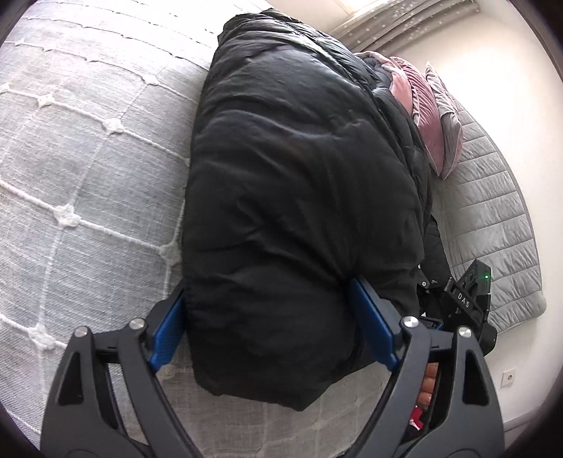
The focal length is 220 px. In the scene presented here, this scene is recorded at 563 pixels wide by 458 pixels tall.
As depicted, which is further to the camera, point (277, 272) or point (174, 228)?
point (174, 228)

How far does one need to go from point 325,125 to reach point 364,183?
0.115 ft

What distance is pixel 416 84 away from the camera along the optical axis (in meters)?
0.767

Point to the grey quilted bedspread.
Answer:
[88,158]

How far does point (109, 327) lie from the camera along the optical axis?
0.080 m

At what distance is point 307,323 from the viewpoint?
0.088 metres

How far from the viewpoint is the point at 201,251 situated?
0.292 ft

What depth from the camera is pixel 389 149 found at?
0.110 meters

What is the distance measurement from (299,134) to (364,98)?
6.4cm

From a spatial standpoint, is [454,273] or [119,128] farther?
[454,273]

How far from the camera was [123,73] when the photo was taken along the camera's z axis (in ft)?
0.402

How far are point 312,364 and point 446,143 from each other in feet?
3.894

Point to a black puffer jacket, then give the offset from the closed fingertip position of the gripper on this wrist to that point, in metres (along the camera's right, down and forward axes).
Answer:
(299, 158), offset (0.012, -0.063, -0.040)

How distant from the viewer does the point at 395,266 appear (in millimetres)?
110

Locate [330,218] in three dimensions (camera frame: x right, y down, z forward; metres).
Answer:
(0.027, -0.002, 0.098)

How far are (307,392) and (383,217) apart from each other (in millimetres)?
102

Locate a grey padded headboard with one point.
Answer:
(493,211)

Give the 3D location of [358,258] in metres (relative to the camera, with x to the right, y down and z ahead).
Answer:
(0.044, 0.018, 0.106)

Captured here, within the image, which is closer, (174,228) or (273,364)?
(273,364)

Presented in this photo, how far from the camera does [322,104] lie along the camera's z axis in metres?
0.103
